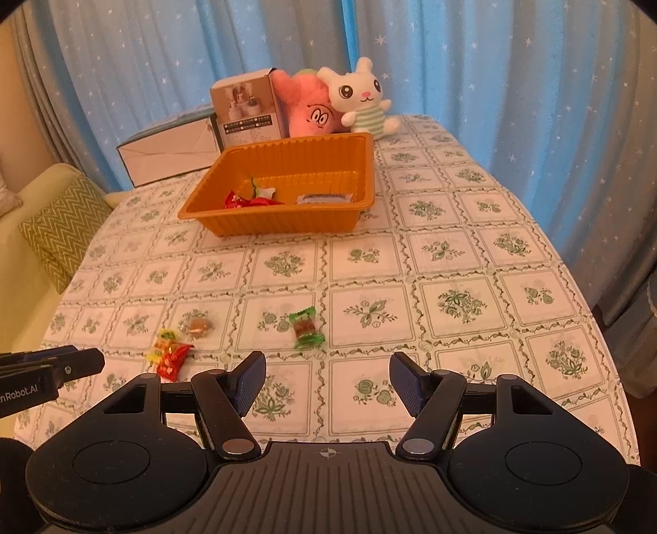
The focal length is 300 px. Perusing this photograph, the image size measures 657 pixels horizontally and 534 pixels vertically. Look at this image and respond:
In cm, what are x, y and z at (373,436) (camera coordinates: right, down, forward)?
(3.8, 12.9, 23.5)

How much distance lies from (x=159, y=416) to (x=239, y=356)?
254mm

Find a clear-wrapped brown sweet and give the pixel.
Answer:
(198, 324)

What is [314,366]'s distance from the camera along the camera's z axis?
290mm

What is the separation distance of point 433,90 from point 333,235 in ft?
2.053

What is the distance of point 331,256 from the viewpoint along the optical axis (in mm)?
388

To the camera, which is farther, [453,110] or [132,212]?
[453,110]

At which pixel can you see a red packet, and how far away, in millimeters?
(173,359), 294 millimeters

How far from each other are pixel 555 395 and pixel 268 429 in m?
0.274

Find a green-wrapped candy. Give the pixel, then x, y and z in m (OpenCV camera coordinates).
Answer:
(305,327), at (-0.022, 0.044, 0.305)

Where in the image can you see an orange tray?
(213, 223)

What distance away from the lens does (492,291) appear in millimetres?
315

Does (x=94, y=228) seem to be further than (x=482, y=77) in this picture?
Yes

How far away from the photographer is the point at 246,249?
0.425 meters

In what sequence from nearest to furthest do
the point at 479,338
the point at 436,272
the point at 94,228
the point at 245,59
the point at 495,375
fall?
the point at 495,375, the point at 479,338, the point at 436,272, the point at 245,59, the point at 94,228

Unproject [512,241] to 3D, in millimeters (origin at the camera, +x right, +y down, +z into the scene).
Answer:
(252, -58, 362)

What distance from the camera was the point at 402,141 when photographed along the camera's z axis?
60.0cm

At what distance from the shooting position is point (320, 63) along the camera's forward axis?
0.654 meters

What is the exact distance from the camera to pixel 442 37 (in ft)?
1.901

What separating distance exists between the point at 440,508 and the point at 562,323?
0.334 metres

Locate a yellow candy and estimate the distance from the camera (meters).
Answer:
[166,337], 0.326 meters

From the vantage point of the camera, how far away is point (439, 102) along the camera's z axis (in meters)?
0.730
